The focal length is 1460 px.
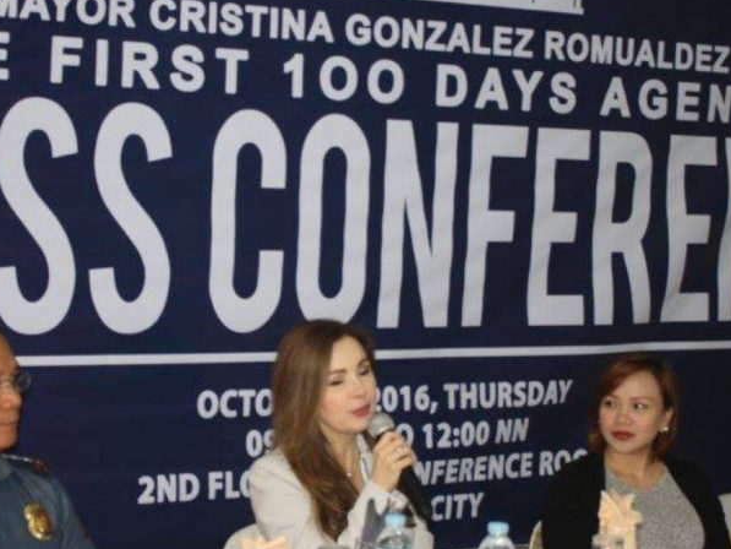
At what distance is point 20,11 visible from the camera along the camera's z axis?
3.62 meters

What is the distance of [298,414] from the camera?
311 cm

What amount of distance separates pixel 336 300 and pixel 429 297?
0.96 feet

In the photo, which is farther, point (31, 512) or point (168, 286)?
point (168, 286)

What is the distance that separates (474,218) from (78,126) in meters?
1.20

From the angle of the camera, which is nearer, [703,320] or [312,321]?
[312,321]

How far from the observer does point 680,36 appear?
460 centimetres

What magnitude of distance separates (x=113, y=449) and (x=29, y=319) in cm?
41

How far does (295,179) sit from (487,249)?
0.65 m

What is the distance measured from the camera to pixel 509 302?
432cm

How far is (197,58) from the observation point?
3.84 metres

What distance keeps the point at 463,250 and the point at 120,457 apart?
1.16 m

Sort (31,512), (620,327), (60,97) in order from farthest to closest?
(620,327) → (60,97) → (31,512)

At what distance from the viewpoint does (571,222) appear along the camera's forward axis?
174 inches

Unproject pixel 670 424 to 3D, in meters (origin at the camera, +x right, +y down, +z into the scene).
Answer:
(0.74, 0.37, 3.61)

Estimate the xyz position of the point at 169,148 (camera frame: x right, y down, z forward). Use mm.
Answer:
(-512, -328, 3810)

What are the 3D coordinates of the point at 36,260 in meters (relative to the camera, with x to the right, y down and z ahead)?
(-0.83, -0.04, 3.66)

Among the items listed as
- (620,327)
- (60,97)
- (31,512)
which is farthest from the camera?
(620,327)

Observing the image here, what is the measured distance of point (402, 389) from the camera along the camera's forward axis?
4.15 metres

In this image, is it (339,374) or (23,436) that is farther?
(23,436)

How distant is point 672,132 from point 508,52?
0.65m

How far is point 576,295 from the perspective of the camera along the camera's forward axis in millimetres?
4435

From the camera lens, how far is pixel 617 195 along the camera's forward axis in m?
4.51
